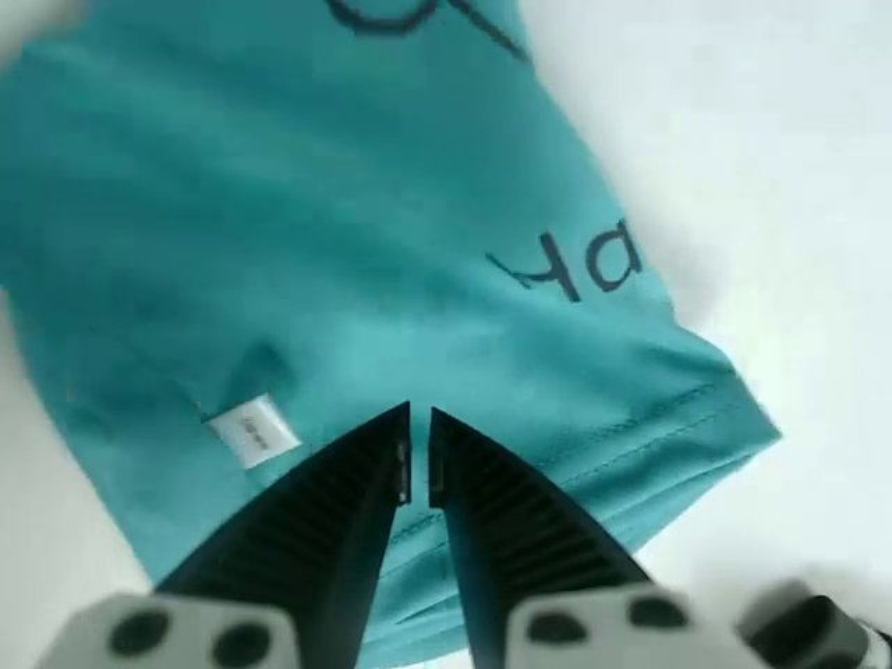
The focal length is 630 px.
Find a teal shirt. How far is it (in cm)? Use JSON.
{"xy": [349, 209], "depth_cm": 15.5}
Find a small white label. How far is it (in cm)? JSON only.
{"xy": [252, 427], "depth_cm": 16.6}
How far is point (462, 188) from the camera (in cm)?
15.8
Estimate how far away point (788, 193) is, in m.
0.172
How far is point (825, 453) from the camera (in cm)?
19.4
